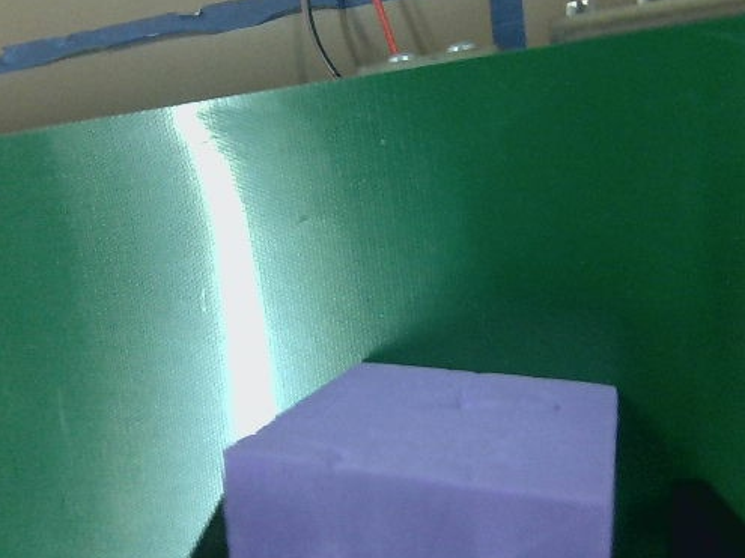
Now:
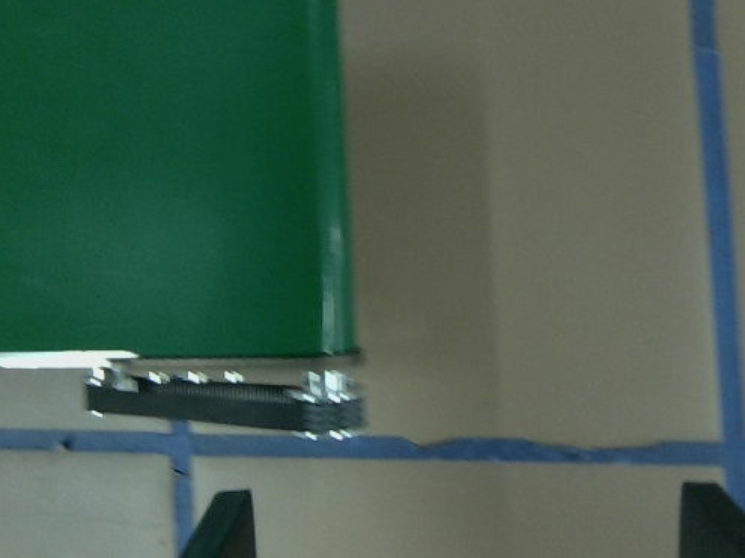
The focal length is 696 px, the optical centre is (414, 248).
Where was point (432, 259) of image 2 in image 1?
out of view
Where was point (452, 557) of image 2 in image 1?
out of view
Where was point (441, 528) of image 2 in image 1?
out of view
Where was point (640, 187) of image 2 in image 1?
out of view
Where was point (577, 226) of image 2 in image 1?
out of view
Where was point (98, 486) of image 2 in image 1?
out of view
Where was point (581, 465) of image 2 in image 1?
out of view
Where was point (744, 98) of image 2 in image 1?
out of view
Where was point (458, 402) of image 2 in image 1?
out of view
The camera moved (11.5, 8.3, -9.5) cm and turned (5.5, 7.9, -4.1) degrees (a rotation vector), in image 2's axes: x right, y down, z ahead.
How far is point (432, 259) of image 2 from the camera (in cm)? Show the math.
Match in image 1: out of view, so can't triangulate
Depth: about 30.1 cm
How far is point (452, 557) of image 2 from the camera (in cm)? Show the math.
Match in image 1: out of view, so can't triangulate
Depth: about 30.1 cm
